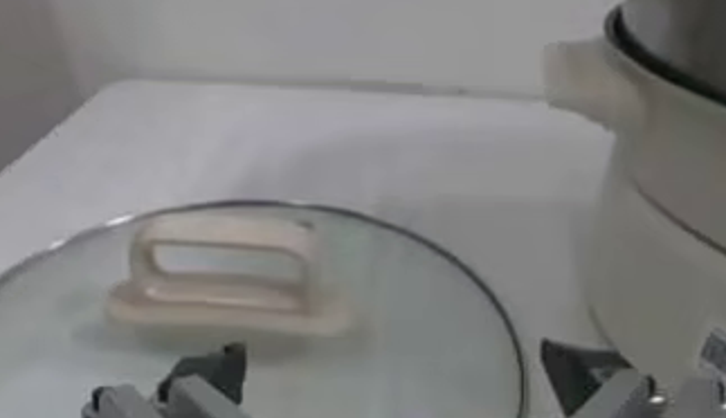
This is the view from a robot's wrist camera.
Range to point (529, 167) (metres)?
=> approximately 0.562m
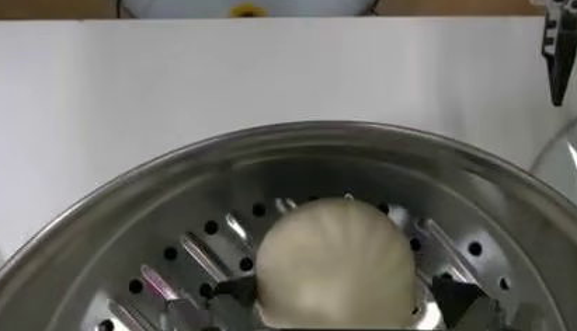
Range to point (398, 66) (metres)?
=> approximately 0.389m
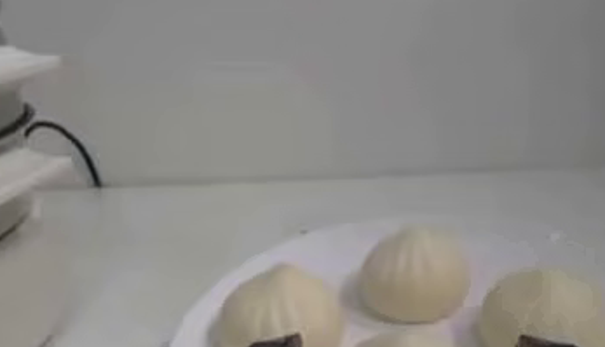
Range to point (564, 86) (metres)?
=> approximately 0.629m
